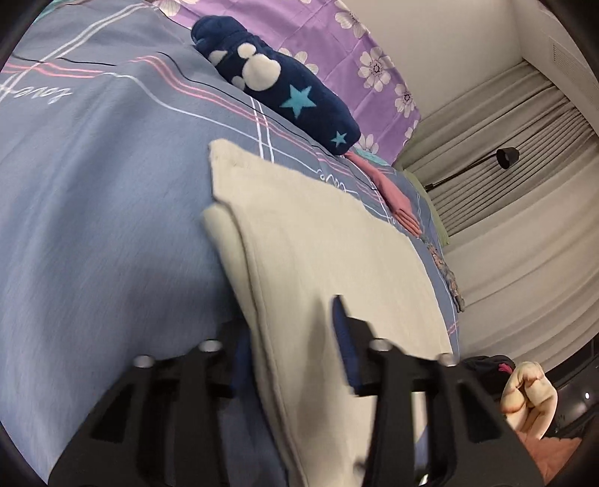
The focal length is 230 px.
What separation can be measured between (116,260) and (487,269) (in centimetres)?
154.5

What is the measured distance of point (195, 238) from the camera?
4.48 inches

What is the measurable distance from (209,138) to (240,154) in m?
0.030

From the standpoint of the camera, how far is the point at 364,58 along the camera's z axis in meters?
0.794

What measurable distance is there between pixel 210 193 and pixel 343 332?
0.111m

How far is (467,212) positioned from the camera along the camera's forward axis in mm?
1146

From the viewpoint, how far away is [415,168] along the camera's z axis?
1447 millimetres

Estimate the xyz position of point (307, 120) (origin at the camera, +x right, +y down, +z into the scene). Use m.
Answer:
(0.016, -0.200, 0.335)

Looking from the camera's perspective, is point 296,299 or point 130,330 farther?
point 296,299

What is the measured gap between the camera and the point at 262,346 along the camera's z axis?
0.099m

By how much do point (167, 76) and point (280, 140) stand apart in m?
0.148

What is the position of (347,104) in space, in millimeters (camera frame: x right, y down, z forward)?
(234, -653, 924)

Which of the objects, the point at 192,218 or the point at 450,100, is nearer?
the point at 192,218

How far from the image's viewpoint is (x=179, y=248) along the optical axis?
4.11 inches

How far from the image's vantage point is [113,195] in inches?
3.35

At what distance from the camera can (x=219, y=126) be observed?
0.177 m

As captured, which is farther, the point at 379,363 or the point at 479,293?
the point at 479,293

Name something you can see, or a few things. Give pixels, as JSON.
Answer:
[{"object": "blue-grey striped bedspread", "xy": [94, 225]}]
